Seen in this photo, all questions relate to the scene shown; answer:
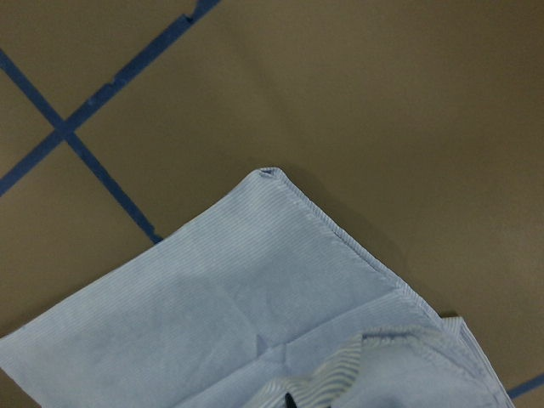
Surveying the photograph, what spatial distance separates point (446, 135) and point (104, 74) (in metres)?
0.248

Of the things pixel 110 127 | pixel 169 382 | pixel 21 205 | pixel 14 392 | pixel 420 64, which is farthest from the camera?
pixel 14 392

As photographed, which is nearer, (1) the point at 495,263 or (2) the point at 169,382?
(1) the point at 495,263

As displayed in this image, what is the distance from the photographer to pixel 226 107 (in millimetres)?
280

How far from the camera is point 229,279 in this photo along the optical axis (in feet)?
1.015

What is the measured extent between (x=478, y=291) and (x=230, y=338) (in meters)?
0.204

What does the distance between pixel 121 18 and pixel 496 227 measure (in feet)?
1.014

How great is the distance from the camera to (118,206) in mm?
310

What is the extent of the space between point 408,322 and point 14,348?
0.346 metres

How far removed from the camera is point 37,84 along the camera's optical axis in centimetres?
28.7

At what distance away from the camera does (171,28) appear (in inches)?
10.59

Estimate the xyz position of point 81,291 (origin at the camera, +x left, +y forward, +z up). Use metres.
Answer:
(0.161, 0.331, -0.075)

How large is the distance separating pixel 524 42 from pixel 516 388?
0.909 ft

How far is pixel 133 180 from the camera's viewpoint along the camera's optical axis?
0.992ft

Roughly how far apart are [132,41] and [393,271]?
25.8cm

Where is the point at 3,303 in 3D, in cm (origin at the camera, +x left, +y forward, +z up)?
(23.9, 34.7, -9.0)

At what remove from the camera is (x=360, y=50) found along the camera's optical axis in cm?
26.4

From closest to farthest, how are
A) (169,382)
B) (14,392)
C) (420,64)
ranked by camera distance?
(420,64), (169,382), (14,392)

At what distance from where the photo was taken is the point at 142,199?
30.6 cm

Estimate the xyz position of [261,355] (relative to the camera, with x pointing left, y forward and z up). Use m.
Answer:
(0.010, 0.331, -0.129)

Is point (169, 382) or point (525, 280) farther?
point (169, 382)

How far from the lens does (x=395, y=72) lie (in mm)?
266

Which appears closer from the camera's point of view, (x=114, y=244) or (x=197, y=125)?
(x=197, y=125)
